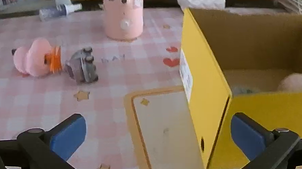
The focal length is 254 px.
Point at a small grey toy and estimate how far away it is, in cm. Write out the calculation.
Pixel: (81, 66)
Endpoints: (76, 50), (83, 83)
Span in the image = √((83 − 76)² + (83 − 50)²) = 34 px
Actual span ≈ 5.7 cm
Depth = focal length × actual span ÷ span in the image = 254 × 5.7 ÷ 34 = 42.6 cm
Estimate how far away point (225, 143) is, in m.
0.245
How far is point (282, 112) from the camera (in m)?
0.228
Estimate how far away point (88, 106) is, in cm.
36.3
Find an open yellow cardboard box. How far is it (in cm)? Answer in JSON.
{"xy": [294, 110], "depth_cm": 22.8}
